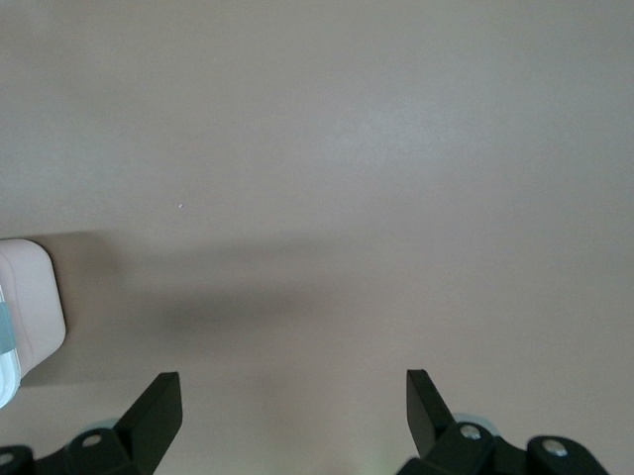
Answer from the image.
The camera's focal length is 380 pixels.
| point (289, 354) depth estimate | 628 mm. |
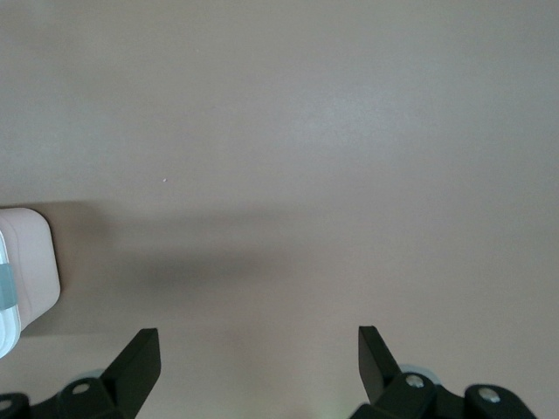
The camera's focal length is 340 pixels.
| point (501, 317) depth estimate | 608 mm. |
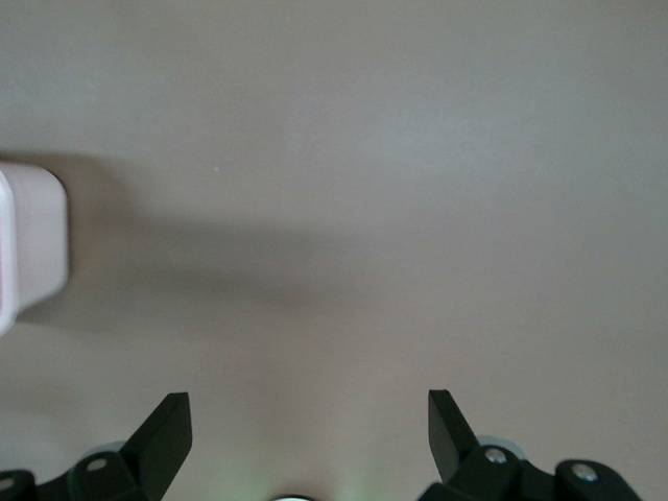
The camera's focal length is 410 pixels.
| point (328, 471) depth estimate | 662 mm. |
